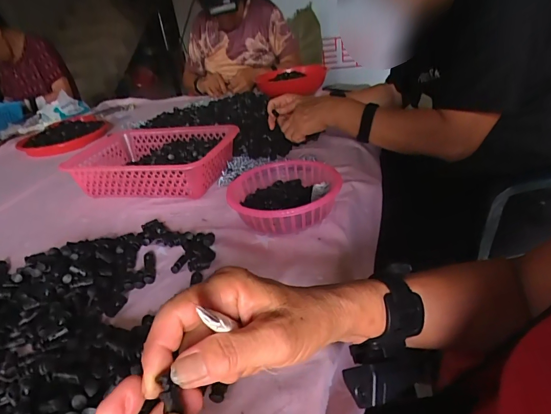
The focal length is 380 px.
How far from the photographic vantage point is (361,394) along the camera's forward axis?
285 mm

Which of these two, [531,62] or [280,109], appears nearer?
[531,62]

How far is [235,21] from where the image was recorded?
1.203 meters

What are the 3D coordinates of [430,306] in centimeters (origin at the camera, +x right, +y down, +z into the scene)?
(12.5, 8.0, 30.2)

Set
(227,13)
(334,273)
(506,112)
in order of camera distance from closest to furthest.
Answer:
(334,273) → (506,112) → (227,13)

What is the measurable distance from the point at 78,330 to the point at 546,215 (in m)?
0.714

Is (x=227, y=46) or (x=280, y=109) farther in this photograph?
(x=227, y=46)

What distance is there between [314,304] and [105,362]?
20.9 centimetres

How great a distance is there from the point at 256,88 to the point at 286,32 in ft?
0.863

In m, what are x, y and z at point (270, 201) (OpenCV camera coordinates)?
(-0.007, -0.008, 0.564)

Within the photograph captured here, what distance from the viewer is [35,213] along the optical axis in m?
0.659

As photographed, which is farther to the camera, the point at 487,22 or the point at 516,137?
the point at 516,137

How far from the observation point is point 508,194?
0.579 metres

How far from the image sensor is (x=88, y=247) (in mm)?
506

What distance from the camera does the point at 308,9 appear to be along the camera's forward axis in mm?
1992

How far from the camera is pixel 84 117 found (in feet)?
4.099

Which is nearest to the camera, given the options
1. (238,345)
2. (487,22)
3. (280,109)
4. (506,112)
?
(238,345)

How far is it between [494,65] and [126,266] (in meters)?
0.597

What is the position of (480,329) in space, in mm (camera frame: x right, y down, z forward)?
(165, 99, 302)

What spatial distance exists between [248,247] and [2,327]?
293 mm

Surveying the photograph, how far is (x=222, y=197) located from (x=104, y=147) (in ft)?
1.050

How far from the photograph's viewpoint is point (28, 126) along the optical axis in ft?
4.049

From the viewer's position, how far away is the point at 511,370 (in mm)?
239
